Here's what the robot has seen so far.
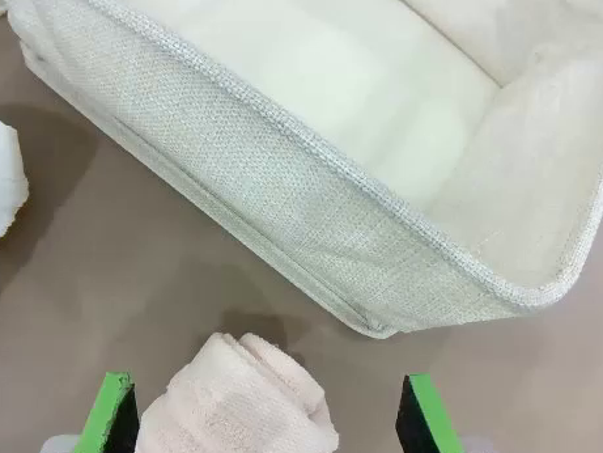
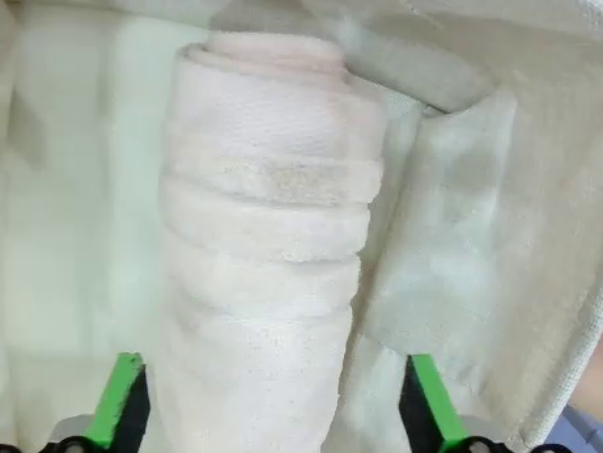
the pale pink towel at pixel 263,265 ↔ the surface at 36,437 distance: 19.0 centimetres.
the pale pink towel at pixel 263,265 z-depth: 14.7 centimetres.
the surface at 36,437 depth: 22.1 centimetres.
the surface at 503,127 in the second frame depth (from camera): 17.4 centimetres.
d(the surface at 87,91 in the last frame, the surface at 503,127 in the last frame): 16.7 centimetres.
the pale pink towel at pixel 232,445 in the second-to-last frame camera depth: 17.2 centimetres.
